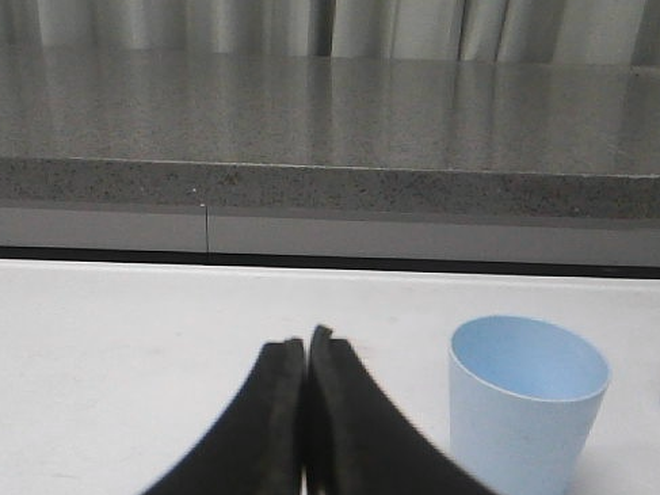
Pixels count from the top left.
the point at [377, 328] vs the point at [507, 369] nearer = point at [507, 369]
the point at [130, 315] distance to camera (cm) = 51.0
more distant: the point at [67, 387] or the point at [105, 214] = point at [105, 214]
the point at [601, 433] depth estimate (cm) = 41.4
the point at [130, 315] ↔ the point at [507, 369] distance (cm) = 28.6
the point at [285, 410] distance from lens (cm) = 9.4
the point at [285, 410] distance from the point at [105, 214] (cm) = 52.9
